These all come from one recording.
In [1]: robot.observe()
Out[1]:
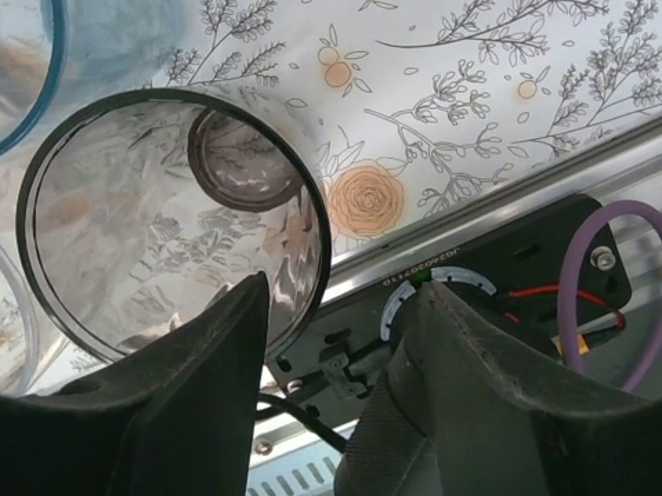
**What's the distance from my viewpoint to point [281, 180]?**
24.1cm

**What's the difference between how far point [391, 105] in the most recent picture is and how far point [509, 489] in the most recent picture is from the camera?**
19.7cm

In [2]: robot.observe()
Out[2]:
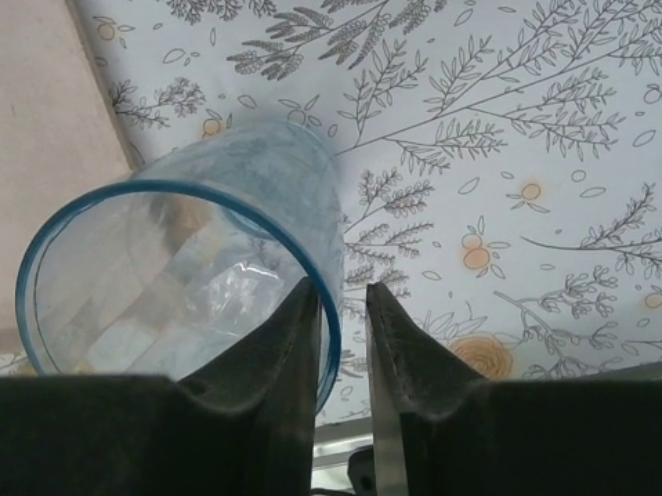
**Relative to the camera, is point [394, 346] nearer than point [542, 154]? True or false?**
true

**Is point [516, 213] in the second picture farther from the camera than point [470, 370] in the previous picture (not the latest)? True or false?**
true

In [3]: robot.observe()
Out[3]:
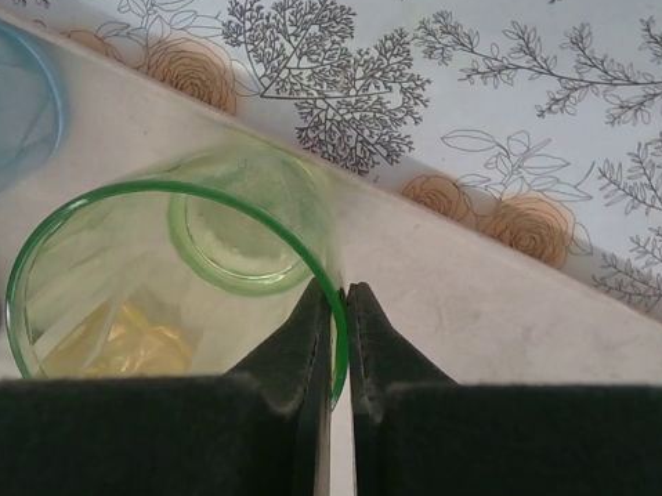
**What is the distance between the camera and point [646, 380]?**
23.8cm

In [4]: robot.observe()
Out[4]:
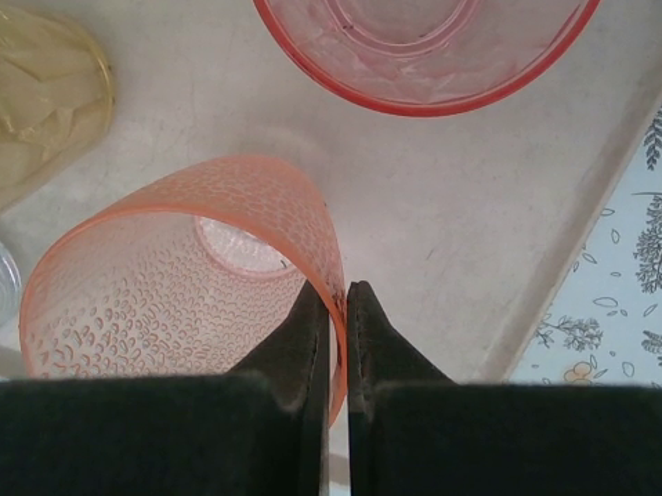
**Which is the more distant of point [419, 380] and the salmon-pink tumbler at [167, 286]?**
the salmon-pink tumbler at [167, 286]

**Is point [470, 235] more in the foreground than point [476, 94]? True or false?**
false

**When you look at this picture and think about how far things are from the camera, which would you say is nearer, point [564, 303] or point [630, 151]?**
point [630, 151]

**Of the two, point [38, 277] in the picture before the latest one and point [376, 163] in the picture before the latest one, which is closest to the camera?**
point [38, 277] in the picture before the latest one

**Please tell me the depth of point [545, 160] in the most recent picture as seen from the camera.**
21.8cm

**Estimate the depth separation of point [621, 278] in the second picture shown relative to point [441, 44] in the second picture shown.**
3.8cm

